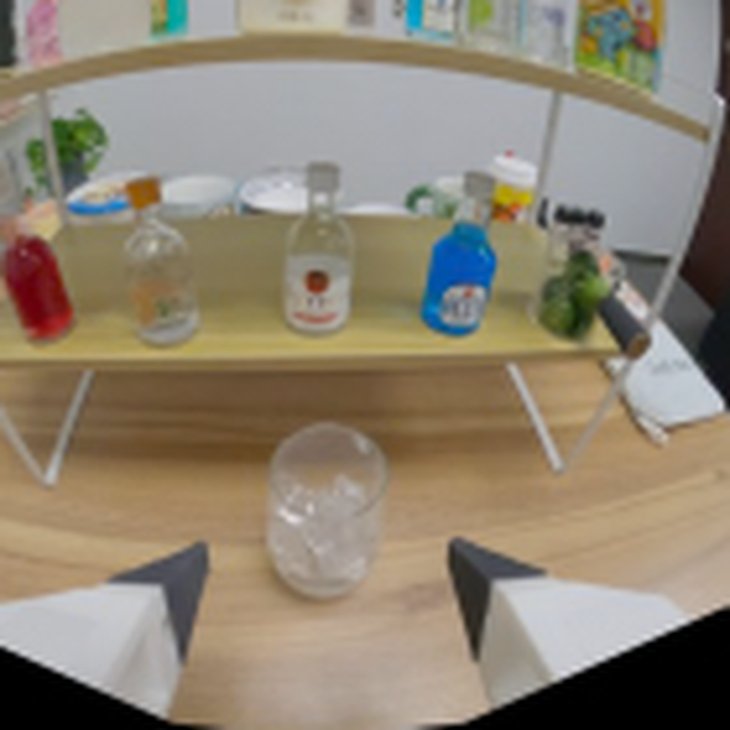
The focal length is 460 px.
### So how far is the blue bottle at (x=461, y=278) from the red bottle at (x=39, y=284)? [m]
0.25 m

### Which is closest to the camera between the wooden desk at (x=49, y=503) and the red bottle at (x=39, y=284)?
the red bottle

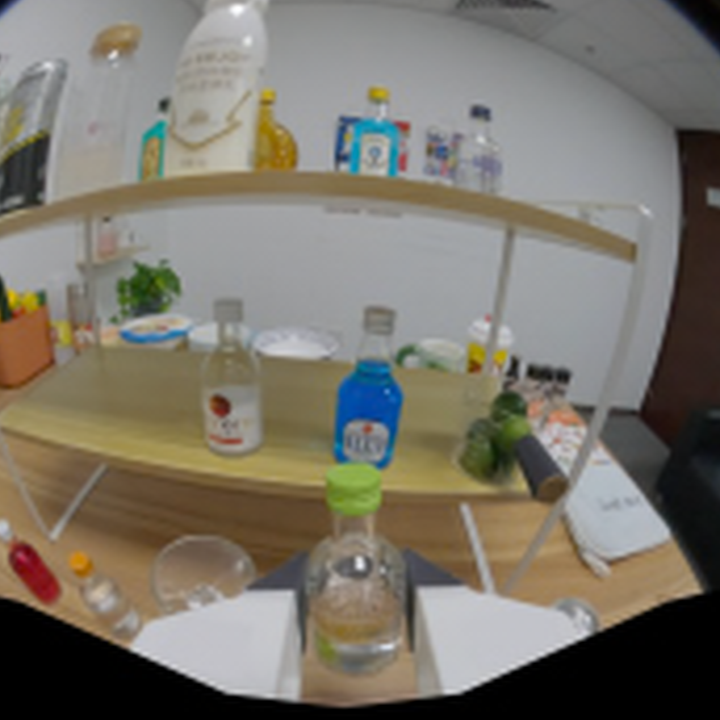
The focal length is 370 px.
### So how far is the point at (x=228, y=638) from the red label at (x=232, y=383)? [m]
0.15 m

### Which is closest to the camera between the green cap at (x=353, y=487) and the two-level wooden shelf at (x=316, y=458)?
the green cap

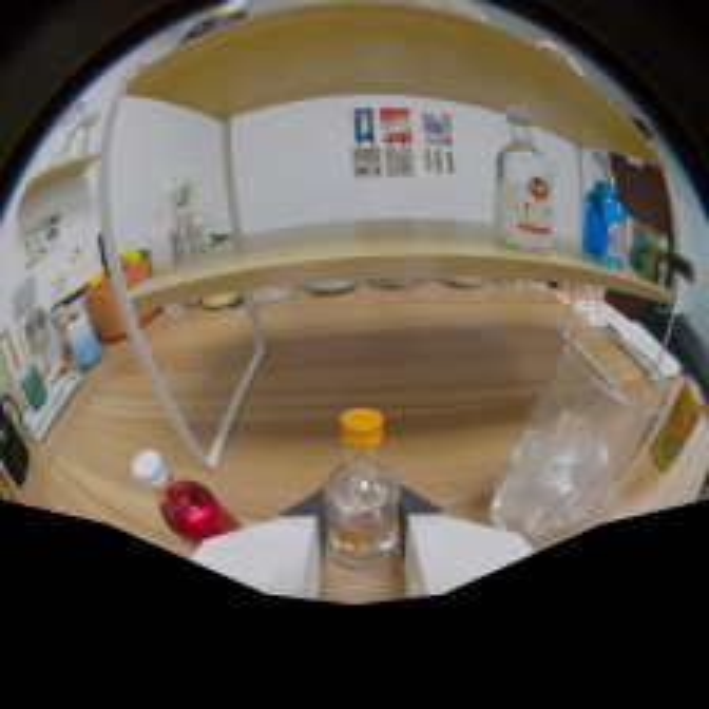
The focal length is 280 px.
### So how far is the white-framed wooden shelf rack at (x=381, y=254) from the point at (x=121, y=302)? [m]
0.15 m

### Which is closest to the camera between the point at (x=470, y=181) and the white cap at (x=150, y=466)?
the white cap at (x=150, y=466)

